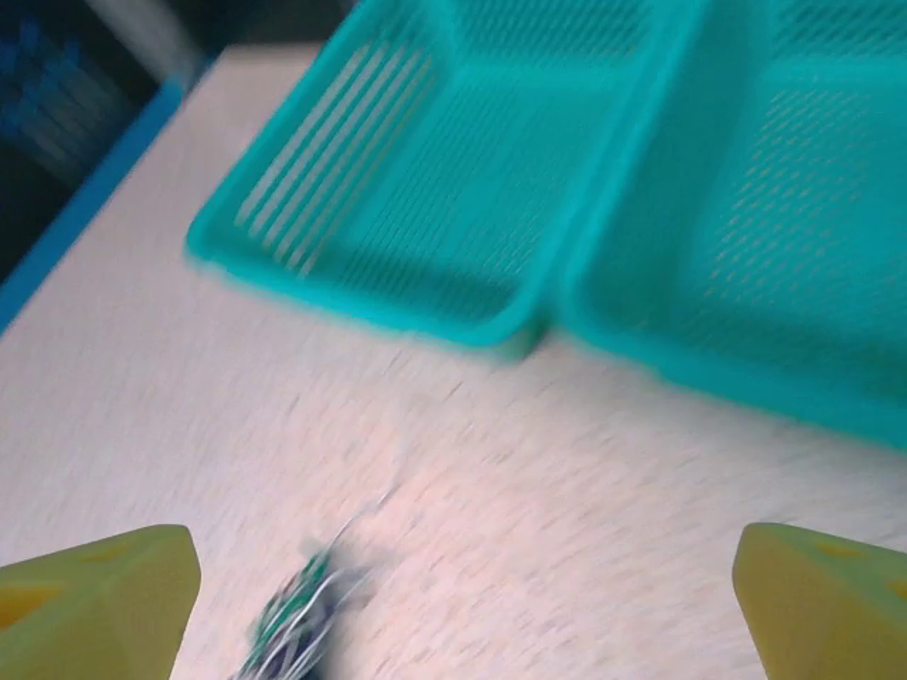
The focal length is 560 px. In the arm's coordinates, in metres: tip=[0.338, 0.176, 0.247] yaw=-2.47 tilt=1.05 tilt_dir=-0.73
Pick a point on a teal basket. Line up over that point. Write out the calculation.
Teal basket: at (739, 262)
Going straight down, the gripper lands at: (598, 647)
Offset right in the image: about 0.120 m
Offset up in the image: about 0.212 m
Image right, in the arm's axes = (cos(yaw), sin(yaw)) = (cos(-2.47), sin(-2.47)) = (-0.783, -0.622)
Image up, in the arm's axes = (-sin(yaw), cos(yaw)) = (0.622, -0.783)
Move = offset right * image right + offset up * image up = 0.120 * (-0.783, -0.622) + 0.212 * (0.622, -0.783) = (0.038, -0.241) m
Goal = tip + move = (0.338, 0.176) + (0.038, -0.241) = (0.376, -0.065) m
Length of the move = sqrt(0.038^2 + (-0.241)^2) = 0.244 m
Lined up to begin with (within 0.02 m)? 0.244 >= 0.02, so no
